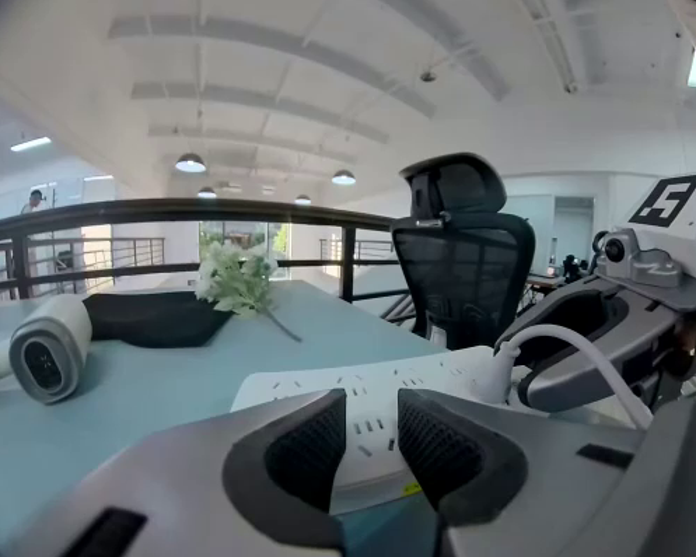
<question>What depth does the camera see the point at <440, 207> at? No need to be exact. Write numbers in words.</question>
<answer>fifty-six centimetres</answer>
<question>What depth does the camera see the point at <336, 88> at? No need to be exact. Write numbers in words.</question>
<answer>three hundred seventeen centimetres</answer>
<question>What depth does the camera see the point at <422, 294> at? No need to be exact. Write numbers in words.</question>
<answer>eighty-one centimetres</answer>
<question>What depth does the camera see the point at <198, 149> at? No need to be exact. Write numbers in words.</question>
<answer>four hundred fifty-six centimetres</answer>
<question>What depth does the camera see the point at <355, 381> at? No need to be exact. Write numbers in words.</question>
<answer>thirteen centimetres</answer>
